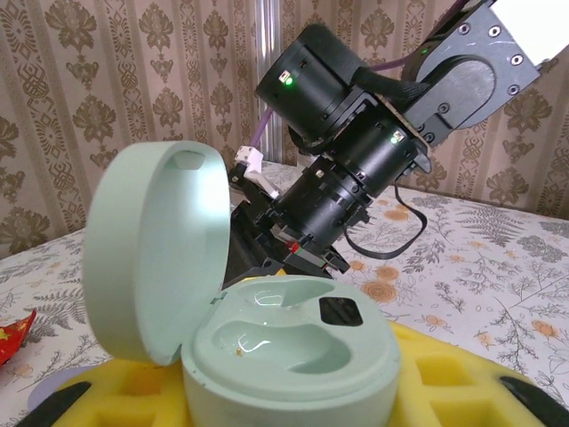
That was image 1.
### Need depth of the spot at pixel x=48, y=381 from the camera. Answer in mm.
261 mm.

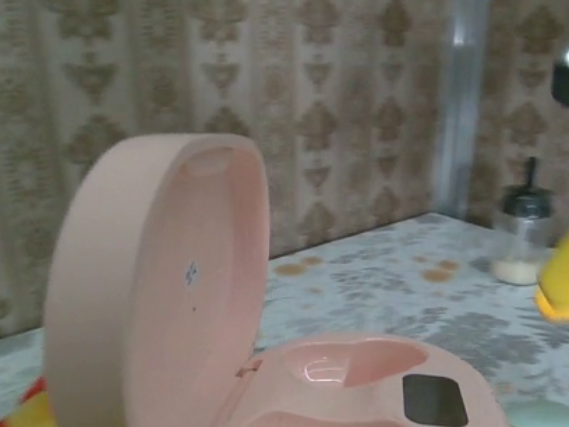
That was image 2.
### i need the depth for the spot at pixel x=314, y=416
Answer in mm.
68 mm.

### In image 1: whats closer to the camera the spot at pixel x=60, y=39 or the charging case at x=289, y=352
The charging case at x=289, y=352.

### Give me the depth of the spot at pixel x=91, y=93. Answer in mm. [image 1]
529 mm.

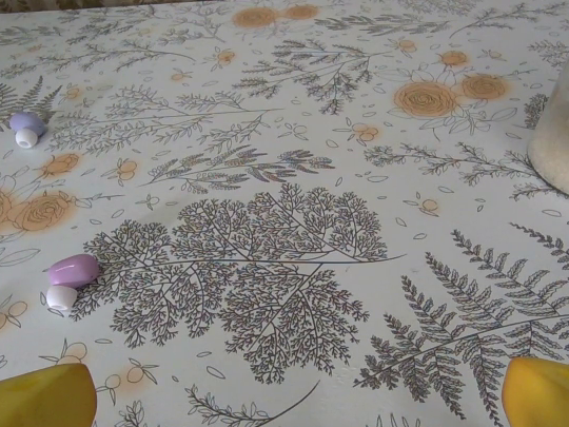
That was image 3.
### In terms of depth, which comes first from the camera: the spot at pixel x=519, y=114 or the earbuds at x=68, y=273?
The earbuds at x=68, y=273.

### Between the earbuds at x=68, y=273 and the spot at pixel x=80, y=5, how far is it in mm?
356 mm.

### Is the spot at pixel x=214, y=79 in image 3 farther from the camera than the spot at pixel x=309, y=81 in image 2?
No.

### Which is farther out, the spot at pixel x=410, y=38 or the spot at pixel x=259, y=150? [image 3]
The spot at pixel x=410, y=38.

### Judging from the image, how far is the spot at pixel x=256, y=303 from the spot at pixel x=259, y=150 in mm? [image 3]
103 mm.

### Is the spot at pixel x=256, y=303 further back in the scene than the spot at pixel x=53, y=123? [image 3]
No.

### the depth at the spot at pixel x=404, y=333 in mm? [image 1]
76 mm.

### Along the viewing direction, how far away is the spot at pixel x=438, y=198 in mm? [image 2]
924 mm.

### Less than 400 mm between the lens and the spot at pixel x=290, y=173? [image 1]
No.

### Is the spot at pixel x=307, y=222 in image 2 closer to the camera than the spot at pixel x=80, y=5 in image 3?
No.

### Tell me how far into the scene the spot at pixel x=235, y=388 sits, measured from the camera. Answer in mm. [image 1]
48 mm.

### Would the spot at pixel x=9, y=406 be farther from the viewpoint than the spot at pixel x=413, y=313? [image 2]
No.

